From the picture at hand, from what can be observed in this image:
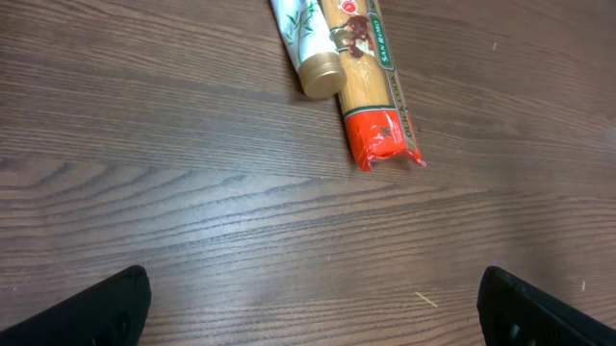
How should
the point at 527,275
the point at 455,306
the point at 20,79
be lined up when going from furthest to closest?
the point at 527,275 → the point at 455,306 → the point at 20,79

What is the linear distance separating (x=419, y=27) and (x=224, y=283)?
0.429 meters

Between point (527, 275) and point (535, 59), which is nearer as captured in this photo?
point (527, 275)

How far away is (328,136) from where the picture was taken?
0.348m

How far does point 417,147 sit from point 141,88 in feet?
0.949

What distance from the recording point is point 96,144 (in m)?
0.259

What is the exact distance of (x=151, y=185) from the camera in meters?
0.268

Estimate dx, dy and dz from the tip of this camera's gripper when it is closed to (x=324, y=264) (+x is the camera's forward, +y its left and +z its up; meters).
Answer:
(0.215, -0.016, -0.056)

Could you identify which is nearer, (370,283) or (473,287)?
(370,283)

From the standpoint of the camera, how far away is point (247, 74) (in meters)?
0.329

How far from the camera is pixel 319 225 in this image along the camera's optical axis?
0.318 metres

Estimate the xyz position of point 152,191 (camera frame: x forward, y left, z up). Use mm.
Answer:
(267, 135, -15)

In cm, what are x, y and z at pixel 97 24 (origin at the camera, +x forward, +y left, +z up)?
(28.2, 19.4, 13.7)

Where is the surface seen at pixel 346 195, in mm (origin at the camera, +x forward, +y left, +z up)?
(338, -39, -23)

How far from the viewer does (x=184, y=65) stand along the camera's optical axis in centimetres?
30.4

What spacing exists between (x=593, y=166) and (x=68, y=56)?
0.758 meters

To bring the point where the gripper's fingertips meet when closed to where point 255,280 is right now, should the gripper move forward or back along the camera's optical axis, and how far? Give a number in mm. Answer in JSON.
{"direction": "forward", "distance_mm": 186}

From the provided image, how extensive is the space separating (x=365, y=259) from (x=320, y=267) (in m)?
0.053

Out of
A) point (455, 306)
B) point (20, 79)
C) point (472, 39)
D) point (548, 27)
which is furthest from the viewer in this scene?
point (548, 27)

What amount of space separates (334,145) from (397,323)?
0.655ft

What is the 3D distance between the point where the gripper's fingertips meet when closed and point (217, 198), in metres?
0.208

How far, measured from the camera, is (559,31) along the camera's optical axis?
0.615 metres

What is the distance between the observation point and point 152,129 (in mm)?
279

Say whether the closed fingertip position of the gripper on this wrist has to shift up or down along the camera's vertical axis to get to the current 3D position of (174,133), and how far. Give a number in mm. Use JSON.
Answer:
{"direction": "up", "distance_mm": 71}

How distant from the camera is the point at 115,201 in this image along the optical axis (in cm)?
25.4

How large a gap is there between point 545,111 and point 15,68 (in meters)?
0.693
